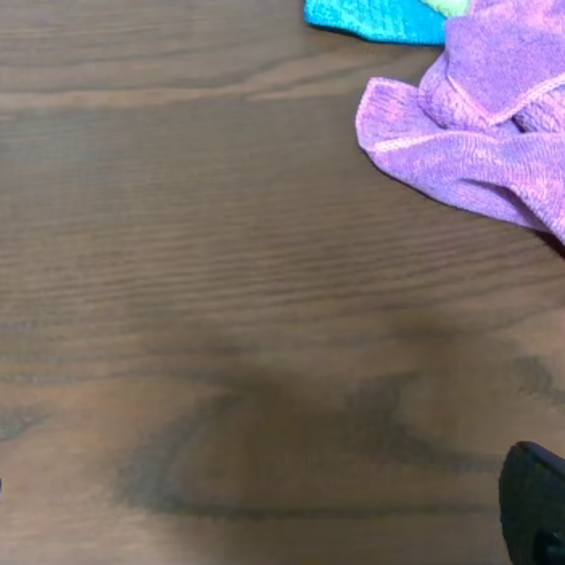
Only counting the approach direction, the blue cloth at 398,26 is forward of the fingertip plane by 313 millimetres.
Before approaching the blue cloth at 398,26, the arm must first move 99 millimetres to the right and 86 millimetres up.
